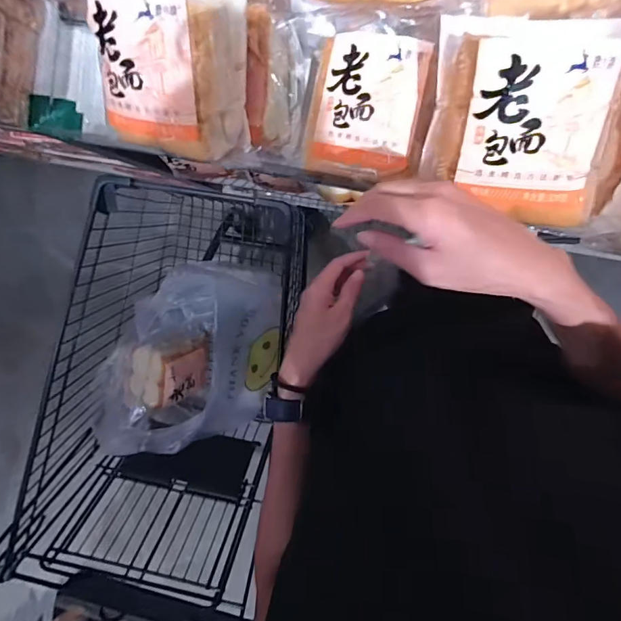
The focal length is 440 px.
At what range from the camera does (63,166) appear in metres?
1.49

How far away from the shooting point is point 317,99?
527 mm

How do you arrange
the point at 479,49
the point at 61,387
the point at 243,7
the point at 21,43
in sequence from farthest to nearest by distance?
the point at 61,387 → the point at 21,43 → the point at 243,7 → the point at 479,49

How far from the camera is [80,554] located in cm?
79.1

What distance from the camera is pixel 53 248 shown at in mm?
1572

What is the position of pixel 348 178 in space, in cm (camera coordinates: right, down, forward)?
(4.6, -16.2, 52.4)

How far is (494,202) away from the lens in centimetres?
41.2

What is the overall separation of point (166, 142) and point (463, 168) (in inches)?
12.94

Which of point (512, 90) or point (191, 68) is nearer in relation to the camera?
point (512, 90)

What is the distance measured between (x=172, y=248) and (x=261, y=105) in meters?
0.61

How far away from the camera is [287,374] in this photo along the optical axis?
46.9cm

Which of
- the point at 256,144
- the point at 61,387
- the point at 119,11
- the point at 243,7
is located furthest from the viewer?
the point at 61,387

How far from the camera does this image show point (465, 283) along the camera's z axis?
1.063 feet

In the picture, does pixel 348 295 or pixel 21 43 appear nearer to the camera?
pixel 348 295

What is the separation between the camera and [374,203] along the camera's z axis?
0.34 metres

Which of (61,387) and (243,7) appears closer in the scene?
(243,7)

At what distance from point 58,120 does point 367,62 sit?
478 millimetres

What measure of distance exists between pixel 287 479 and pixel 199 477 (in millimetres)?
666

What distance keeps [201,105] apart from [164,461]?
788 millimetres

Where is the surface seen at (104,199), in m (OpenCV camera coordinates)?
(-0.359, -0.195, 0.748)

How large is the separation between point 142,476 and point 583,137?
0.97 m

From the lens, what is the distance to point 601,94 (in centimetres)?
35.3

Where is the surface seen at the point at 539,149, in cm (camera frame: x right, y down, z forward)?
(20.0, -14.1, 37.5)
